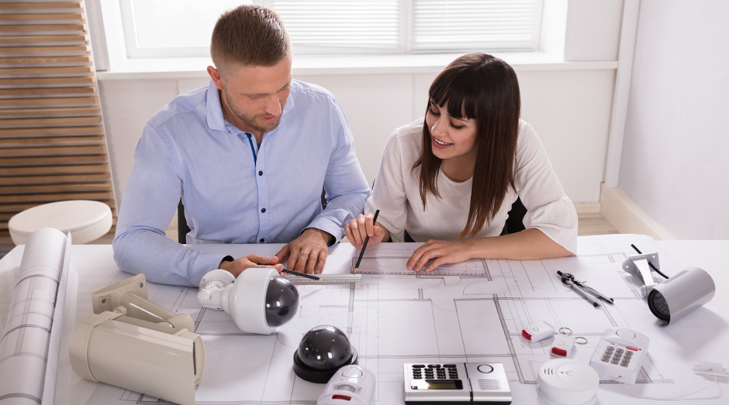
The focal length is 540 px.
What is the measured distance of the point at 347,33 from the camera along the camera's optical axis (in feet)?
11.8

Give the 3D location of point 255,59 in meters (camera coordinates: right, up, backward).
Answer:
(-0.28, 0.37, -1.41)

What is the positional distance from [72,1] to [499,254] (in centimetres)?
280

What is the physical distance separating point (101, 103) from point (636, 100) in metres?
3.20

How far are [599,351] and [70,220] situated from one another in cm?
248

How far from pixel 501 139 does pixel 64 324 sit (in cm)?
119

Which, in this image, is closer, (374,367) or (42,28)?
(374,367)

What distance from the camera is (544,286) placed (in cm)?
133

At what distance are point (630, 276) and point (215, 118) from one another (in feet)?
3.95

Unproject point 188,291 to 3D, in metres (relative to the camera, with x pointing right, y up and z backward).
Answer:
(-0.44, -0.22, -1.36)

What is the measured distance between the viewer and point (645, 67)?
10.2 feet

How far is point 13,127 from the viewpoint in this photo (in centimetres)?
318

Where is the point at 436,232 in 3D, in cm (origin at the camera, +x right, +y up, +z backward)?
(24, -10, -180)

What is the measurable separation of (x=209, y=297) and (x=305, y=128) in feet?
2.38

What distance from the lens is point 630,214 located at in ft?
10.6

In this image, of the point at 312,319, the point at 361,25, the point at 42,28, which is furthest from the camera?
the point at 361,25

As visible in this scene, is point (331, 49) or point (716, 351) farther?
point (331, 49)

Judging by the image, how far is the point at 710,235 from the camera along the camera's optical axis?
2484mm

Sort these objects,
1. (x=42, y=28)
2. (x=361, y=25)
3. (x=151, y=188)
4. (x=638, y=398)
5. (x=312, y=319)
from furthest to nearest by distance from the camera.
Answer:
(x=361, y=25)
(x=42, y=28)
(x=151, y=188)
(x=312, y=319)
(x=638, y=398)

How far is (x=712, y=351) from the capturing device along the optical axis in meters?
1.07

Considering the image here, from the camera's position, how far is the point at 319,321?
1206 mm

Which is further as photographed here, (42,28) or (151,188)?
(42,28)

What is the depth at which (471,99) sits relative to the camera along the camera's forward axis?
1.48 metres
